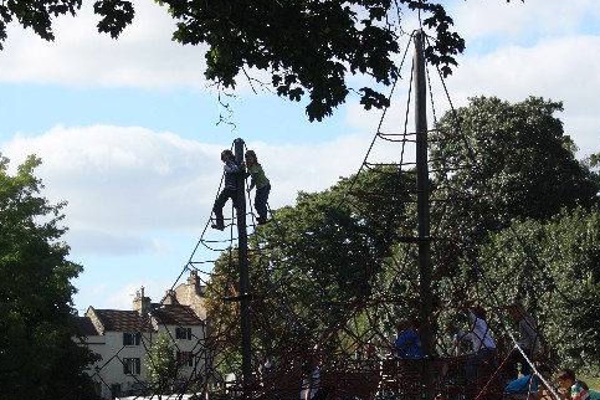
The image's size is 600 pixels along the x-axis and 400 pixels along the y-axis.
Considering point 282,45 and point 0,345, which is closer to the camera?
point 282,45

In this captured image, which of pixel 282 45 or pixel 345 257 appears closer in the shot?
pixel 282 45

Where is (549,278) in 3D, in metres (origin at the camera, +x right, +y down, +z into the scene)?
(3.19, 1.01, 16.63)

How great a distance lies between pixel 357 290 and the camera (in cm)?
1775

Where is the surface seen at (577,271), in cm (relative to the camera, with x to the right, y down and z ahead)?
(1316, 340, 6193)

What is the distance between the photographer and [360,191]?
16564 mm

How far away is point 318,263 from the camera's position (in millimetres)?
18935

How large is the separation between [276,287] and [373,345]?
2726 millimetres

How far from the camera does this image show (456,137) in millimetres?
17146

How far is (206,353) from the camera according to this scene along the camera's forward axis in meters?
18.8

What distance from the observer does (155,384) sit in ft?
65.6

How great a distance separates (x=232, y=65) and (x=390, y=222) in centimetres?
308

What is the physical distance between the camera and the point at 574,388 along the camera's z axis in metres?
22.2

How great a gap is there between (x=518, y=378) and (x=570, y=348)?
29975mm

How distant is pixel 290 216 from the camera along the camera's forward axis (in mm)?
30925

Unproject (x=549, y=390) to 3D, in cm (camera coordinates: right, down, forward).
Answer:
(299, 228, 1555)

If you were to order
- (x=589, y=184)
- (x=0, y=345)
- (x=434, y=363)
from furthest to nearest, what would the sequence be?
(x=589, y=184)
(x=0, y=345)
(x=434, y=363)

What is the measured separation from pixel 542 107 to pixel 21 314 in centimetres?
3028

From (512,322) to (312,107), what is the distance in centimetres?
447

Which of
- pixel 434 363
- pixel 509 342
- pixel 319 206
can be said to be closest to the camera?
pixel 434 363

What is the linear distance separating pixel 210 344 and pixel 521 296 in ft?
14.9

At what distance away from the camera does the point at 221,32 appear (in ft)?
57.1

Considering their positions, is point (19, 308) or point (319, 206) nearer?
point (319, 206)
